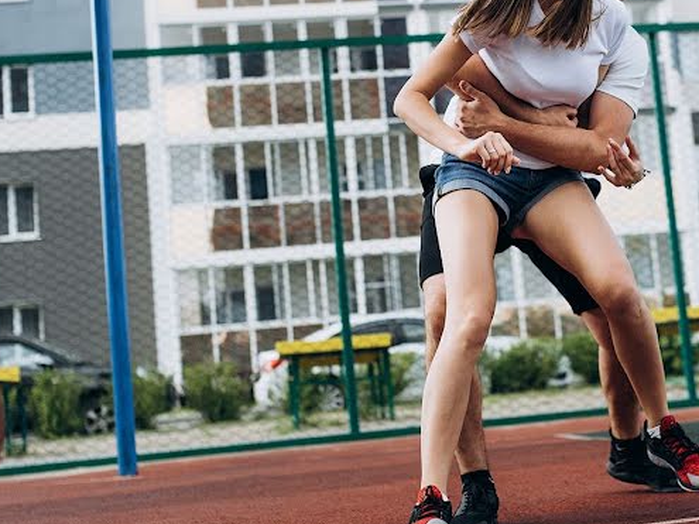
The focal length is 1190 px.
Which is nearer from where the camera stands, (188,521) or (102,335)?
(188,521)

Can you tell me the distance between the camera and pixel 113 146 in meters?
6.35

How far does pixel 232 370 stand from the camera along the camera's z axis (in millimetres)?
12522

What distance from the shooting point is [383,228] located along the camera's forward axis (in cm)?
1199

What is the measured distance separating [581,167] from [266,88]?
35.3 ft

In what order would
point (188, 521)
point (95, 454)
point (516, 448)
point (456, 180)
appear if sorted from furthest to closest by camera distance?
point (95, 454)
point (516, 448)
point (188, 521)
point (456, 180)

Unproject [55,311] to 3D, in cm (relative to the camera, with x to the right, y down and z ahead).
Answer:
(-347, 58, 1433)

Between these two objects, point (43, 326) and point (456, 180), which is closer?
point (456, 180)

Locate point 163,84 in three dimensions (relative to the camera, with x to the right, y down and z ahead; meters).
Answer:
(-2.68, -2.57, 17.25)

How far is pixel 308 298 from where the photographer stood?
13492mm

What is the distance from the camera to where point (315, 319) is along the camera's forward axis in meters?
12.8

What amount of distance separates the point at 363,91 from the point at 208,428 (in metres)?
7.18

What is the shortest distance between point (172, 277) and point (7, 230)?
214cm

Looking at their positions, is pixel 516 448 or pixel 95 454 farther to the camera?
pixel 95 454

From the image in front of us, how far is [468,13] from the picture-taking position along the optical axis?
10.6 feet

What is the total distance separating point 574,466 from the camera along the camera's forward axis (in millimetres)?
5074

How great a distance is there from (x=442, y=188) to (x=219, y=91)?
1222cm

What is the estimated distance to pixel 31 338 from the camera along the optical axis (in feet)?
43.7

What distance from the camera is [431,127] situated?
3.23 m

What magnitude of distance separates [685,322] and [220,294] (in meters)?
7.61

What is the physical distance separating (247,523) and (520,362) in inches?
385

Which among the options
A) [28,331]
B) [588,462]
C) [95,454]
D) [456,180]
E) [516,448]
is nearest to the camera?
[456,180]

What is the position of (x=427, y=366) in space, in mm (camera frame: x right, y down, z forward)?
(230, 309, 3529)
